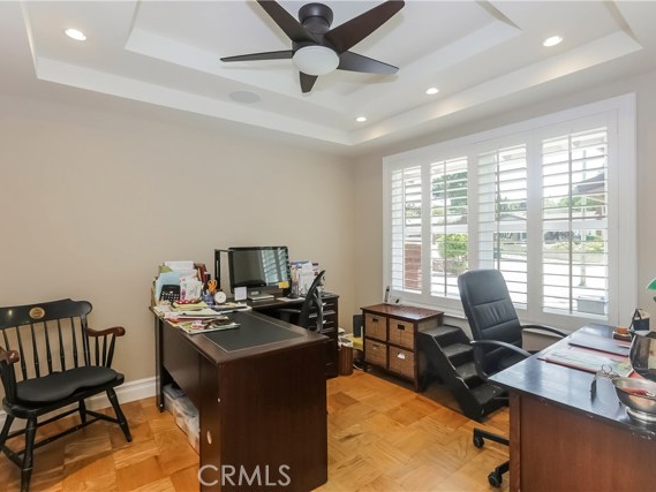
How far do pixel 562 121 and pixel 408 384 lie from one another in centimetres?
255

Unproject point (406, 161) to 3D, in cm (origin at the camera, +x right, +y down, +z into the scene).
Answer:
(87, -93, 374)

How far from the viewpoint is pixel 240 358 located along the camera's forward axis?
1.59m

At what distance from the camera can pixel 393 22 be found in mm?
2176

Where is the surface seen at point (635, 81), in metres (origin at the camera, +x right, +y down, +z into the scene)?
(2.08, -1.12, 2.29)

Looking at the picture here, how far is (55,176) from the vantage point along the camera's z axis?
258 cm

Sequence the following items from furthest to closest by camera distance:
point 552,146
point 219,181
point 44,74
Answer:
point 219,181 > point 552,146 > point 44,74

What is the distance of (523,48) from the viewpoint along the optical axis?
2209mm

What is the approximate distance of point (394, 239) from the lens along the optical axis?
3889 mm

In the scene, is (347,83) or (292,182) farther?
(292,182)

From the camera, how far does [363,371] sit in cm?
354

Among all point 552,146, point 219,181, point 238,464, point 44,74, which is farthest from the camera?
point 219,181

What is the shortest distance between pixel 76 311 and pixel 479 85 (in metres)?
3.56

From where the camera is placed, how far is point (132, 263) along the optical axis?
2896 mm

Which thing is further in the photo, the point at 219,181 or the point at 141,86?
the point at 219,181

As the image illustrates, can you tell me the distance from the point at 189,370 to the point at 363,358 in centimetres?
200

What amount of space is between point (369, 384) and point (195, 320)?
5.93ft

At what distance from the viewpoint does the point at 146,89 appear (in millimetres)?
2624

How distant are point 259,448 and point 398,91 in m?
2.80

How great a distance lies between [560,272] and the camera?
8.56 ft

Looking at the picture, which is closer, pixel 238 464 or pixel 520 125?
pixel 238 464

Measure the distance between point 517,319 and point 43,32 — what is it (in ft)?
11.8

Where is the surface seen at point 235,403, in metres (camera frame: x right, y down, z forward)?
(-0.44, 0.75, 1.60)
